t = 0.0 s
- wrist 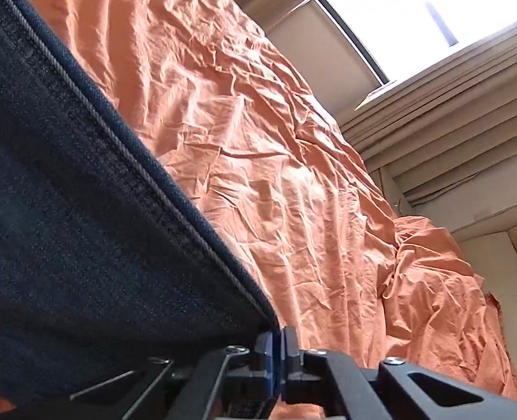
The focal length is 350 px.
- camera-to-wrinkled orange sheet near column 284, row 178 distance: 62.3cm.
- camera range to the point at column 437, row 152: 163.0cm.
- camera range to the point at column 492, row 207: 145.2cm.
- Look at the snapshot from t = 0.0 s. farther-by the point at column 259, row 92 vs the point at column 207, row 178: 23.1cm.
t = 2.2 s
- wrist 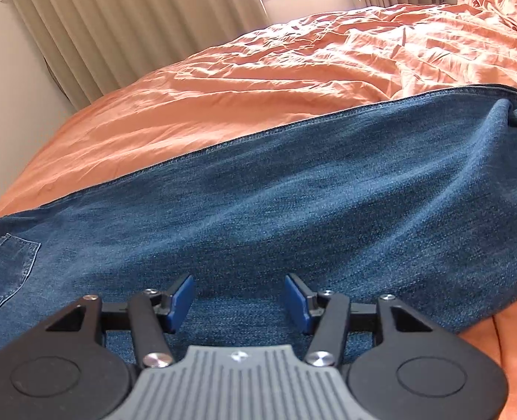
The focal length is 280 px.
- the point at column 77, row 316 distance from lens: 7.1cm.
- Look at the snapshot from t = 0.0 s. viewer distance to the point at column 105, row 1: 45.3cm.
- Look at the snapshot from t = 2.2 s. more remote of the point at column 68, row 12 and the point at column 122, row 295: The point at column 68, row 12.
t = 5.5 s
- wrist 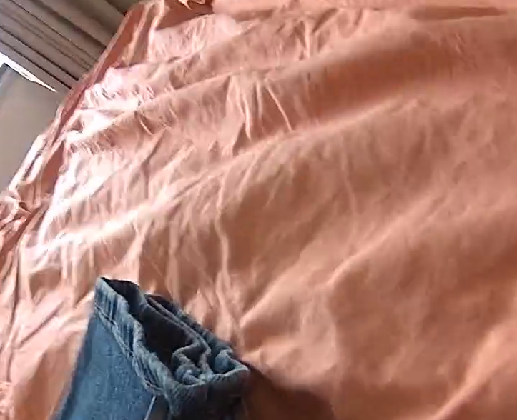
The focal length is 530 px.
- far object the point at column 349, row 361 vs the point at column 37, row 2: The point at column 37, row 2.
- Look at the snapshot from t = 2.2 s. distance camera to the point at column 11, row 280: 24.9cm.
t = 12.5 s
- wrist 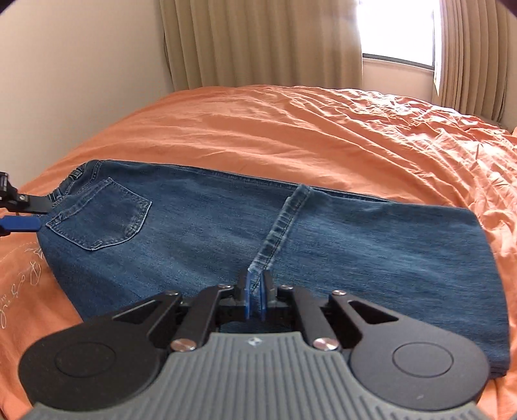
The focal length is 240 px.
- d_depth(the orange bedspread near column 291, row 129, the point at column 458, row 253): 26.6cm.
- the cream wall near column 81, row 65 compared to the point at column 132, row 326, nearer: The point at column 132, row 326.
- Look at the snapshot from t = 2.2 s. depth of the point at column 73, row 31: 120.1cm.
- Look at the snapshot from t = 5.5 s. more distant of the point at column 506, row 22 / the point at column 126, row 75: The point at column 126, row 75.
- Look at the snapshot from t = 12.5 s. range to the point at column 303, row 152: 41.3cm.
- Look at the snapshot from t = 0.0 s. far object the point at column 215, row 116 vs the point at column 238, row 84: The point at column 238, row 84.
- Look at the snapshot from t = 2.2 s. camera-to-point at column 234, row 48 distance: 71.4cm.
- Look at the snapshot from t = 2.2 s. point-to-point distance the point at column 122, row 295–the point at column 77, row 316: 12.4cm.
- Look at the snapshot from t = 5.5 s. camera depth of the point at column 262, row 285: 22.7cm.
